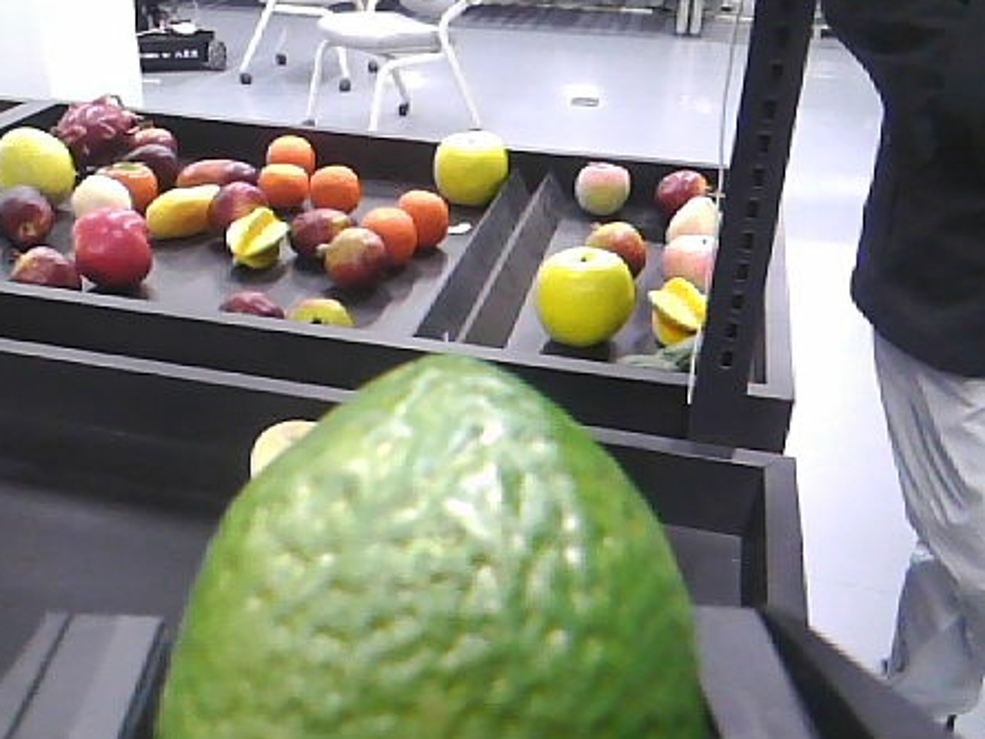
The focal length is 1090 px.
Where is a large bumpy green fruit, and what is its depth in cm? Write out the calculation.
Location: (438, 653)
Opposite edges: (171, 657), (695, 657)
Span in the image = 695 - 171 = 524 px
Real span ≈ 4.7 cm
Depth = focal length · real span / span in the image = 1090 · 4.7 / 524 = 9.8 cm
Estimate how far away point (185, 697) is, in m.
0.10
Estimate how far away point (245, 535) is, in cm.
10.2
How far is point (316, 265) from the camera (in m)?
1.43
